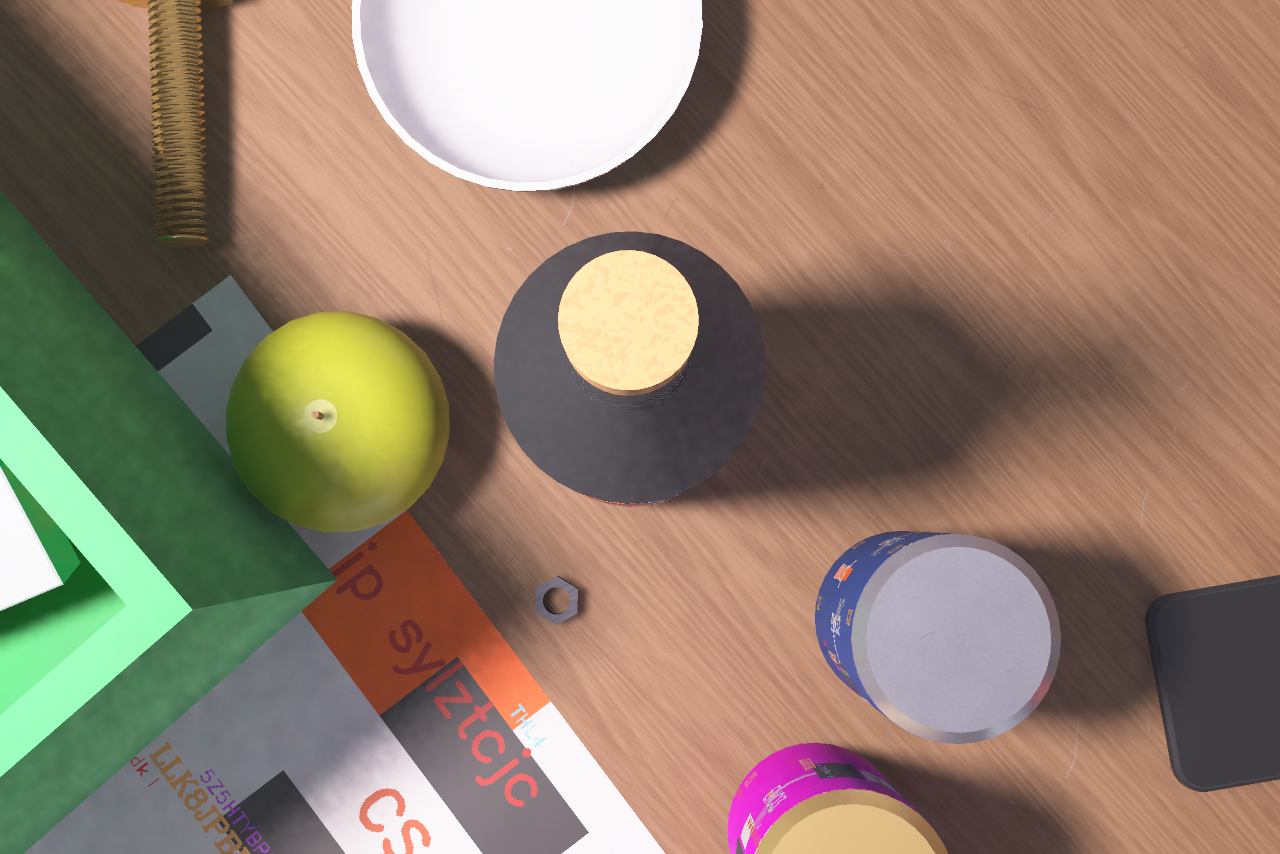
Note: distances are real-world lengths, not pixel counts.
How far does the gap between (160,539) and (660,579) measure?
24.0 cm

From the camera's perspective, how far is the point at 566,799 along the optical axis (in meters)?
0.666

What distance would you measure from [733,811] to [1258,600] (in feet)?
0.703

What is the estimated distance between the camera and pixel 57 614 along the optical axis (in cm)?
66.6

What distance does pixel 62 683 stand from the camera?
449 mm

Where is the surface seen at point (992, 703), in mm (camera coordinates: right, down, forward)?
(110, 86, 547)

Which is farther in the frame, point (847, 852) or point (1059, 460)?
point (1059, 460)

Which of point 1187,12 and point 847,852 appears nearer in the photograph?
point 847,852

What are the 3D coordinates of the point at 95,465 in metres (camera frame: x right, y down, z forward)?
(-0.148, 0.010, 0.477)

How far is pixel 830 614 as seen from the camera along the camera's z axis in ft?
2.016

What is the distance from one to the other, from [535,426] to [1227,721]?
33.2 cm

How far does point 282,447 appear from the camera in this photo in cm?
60.1

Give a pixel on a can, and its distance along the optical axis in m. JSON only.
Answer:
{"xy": [940, 632], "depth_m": 0.548}

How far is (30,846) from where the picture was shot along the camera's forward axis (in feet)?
2.168

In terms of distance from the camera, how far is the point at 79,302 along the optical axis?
64.1 centimetres

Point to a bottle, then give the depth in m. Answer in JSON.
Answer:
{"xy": [629, 358], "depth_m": 0.373}

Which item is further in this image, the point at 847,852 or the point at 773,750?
the point at 773,750

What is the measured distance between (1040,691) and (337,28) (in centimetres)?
36.5

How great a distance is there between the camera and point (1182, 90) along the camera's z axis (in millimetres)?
681
